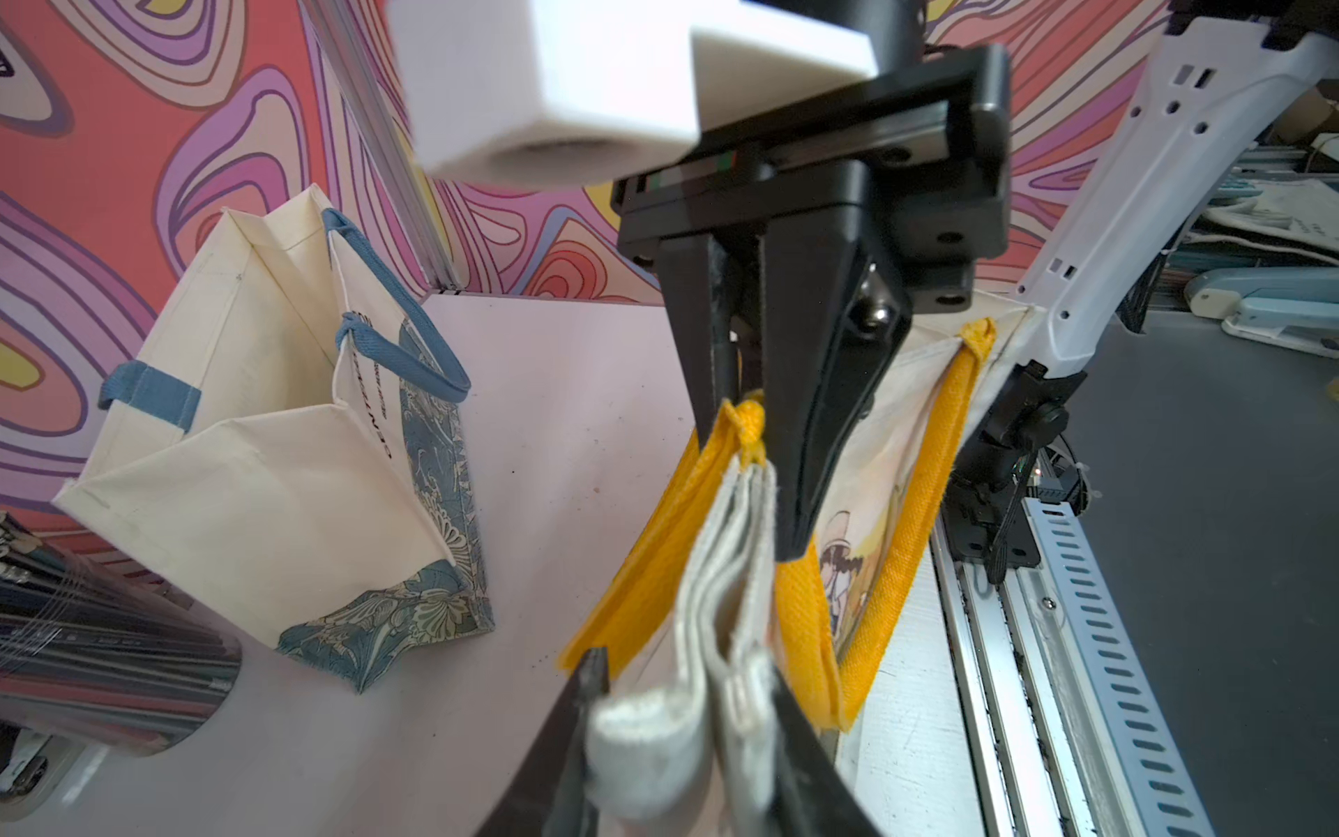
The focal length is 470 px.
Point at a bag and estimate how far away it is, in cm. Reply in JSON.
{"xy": [276, 475], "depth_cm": 25.2}
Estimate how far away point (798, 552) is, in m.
0.121
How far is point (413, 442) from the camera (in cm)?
44.2
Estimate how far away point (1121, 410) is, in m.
0.520
